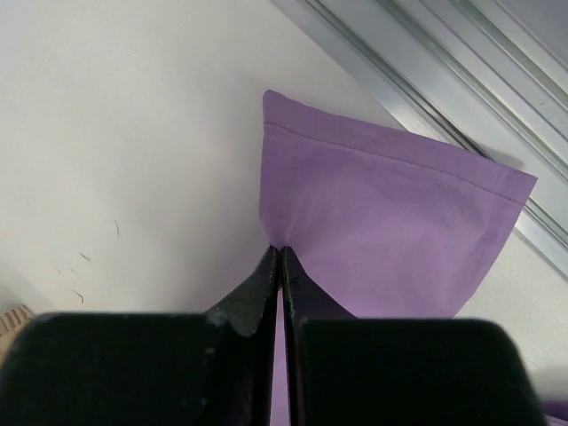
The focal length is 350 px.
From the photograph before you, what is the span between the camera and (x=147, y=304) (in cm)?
30.2

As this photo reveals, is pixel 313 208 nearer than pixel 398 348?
No

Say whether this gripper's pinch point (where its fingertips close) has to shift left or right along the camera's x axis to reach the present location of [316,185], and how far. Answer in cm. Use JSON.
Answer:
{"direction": "right", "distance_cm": 2.4}

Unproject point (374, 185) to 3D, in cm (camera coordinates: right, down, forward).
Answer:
(5.8, -1.8, 22.8)

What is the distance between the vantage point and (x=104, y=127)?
0.878ft

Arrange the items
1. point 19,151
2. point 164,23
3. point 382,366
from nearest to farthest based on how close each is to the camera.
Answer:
1. point 382,366
2. point 164,23
3. point 19,151

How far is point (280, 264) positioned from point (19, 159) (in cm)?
28.1

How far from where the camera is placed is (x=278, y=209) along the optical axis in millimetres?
247

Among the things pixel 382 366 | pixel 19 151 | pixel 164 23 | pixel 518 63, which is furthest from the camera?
pixel 19 151

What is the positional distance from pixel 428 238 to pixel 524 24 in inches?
5.53

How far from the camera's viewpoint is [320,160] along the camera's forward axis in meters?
0.233

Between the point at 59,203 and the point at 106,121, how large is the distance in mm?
88

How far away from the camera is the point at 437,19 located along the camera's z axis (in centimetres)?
21.3

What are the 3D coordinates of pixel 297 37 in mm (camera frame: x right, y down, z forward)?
(8, -114, 226)

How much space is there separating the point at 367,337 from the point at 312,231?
0.210 meters

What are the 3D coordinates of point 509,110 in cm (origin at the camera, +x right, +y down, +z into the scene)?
(14.2, -6.4, 21.7)

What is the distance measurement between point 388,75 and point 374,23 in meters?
0.033

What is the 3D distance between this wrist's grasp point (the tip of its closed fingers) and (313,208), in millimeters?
94

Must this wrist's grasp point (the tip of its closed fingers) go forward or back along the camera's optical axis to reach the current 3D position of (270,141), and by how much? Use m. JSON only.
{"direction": "forward", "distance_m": 0.091}

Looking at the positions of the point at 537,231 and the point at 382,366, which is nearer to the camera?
the point at 382,366

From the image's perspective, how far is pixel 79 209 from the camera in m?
0.291

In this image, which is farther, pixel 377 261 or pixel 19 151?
pixel 19 151

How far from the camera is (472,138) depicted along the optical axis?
224 mm

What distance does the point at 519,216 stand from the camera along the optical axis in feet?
0.754

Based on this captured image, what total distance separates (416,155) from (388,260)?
73 millimetres

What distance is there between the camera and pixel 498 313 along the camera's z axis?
0.808 ft

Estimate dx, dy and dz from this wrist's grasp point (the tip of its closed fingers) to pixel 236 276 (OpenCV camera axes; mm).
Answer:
(-36, 33, 128)
